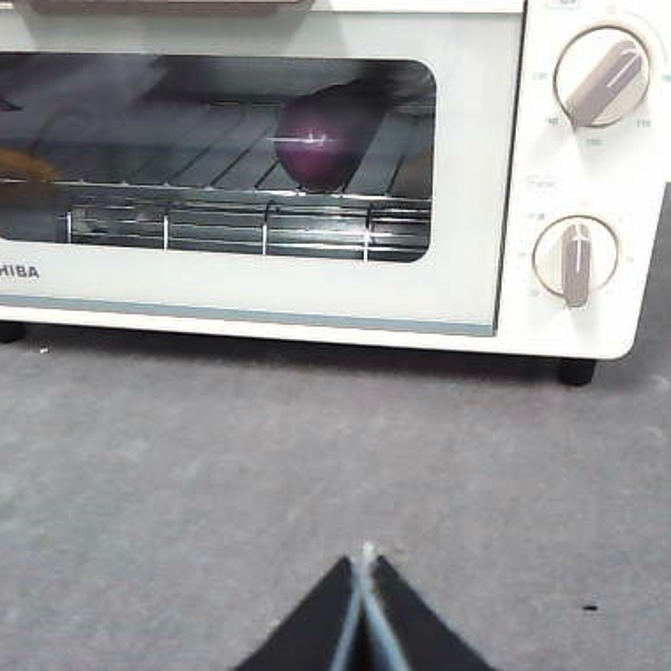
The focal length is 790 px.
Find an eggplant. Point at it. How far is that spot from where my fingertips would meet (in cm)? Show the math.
Where the fingertips would meet: at (364, 575), depth ~ 13.4 cm
Eggplant: at (325, 131), depth ~ 34.9 cm
Forward = object depth - fingertip depth = 34.9 - 13.4 = 21.5 cm
Right of the fingertips ~ -1.7 cm
Down from the fingertips ~ -15.3 cm
Straight-line distance = sqrt(forward**2 + right**2 + down**2) = sqrt(21.5**2 + (-1.7)**2 + (-15.3)**2) = 26.4 cm
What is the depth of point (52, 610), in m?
0.283
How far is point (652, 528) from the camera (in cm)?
32.0
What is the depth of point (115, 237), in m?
0.390
